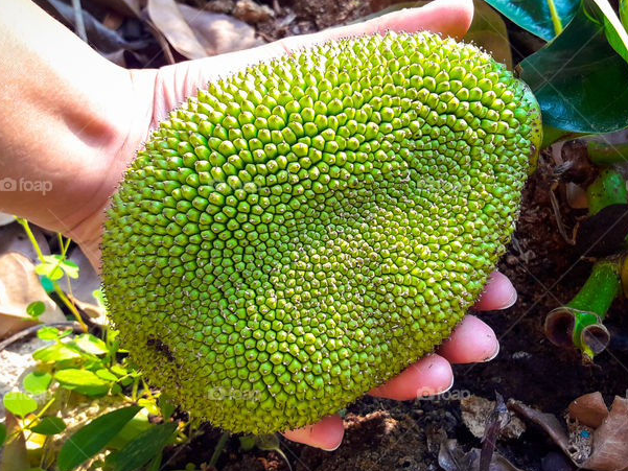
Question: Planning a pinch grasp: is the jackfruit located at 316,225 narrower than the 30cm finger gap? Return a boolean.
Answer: true

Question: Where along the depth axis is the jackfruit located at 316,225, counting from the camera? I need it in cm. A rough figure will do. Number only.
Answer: 32

